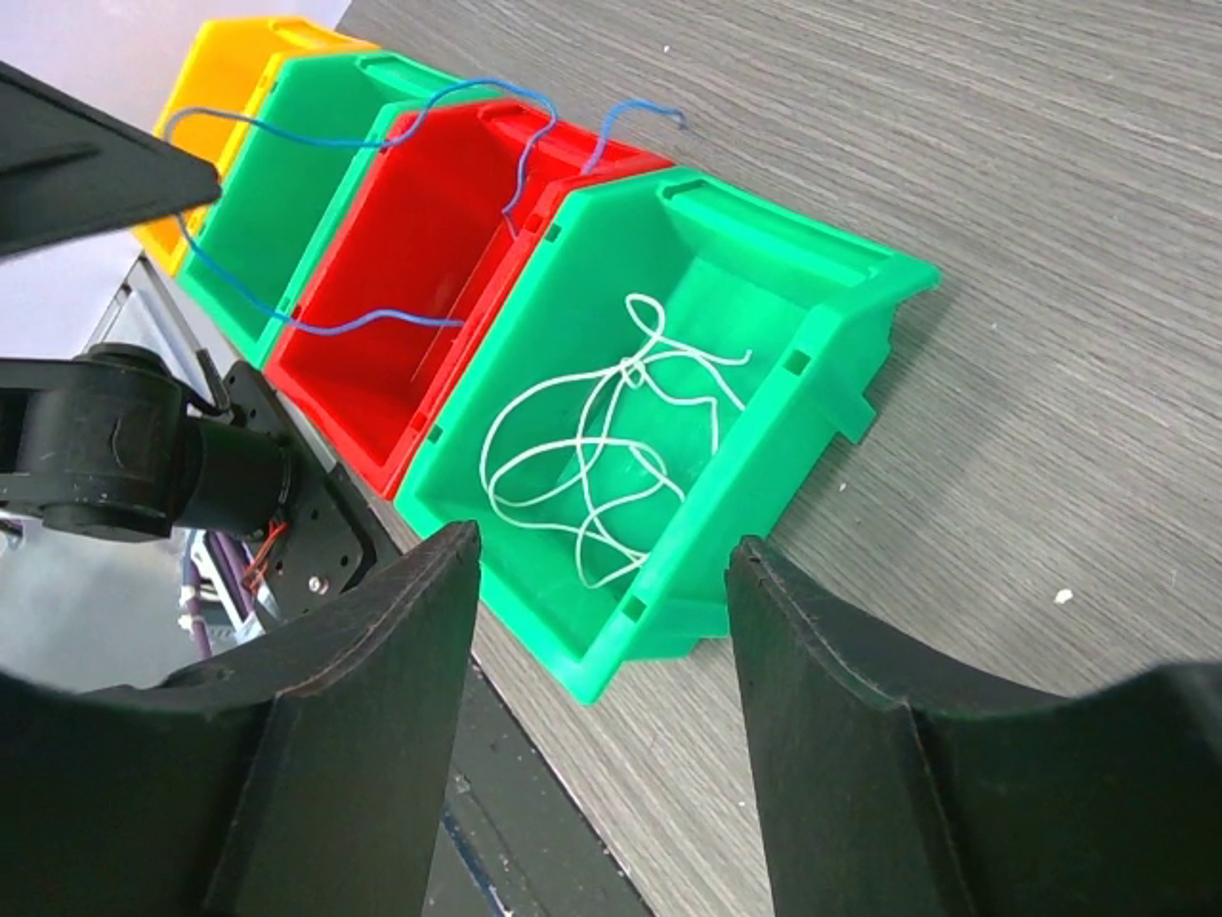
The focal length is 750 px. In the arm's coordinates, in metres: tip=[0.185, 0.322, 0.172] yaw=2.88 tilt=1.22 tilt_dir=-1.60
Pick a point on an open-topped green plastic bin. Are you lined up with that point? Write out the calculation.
Open-topped green plastic bin: at (753, 281)
Where the gripper would land if lowered straight down: (826, 606)
Offset right in the picture ~ -0.017 m
Offset up in the picture ~ 0.133 m
Picture right, in the arm's axes = (cos(yaw), sin(yaw)) = (cos(2.88), sin(2.88)) = (-0.966, 0.259)
Picture up, in the arm's axes = (-sin(yaw), cos(yaw)) = (-0.259, -0.966)
Move = offset right * picture right + offset up * picture up = -0.017 * (-0.966, 0.259) + 0.133 * (-0.259, -0.966) = (-0.018, -0.133) m
New position = tip + move = (0.185, 0.322) + (-0.018, -0.133) = (0.167, 0.189) m
Length of the move = sqrt((-0.018)**2 + (-0.133)**2) = 0.134 m
Lined up (within 0.02 m)? 0.134 >= 0.02, so no
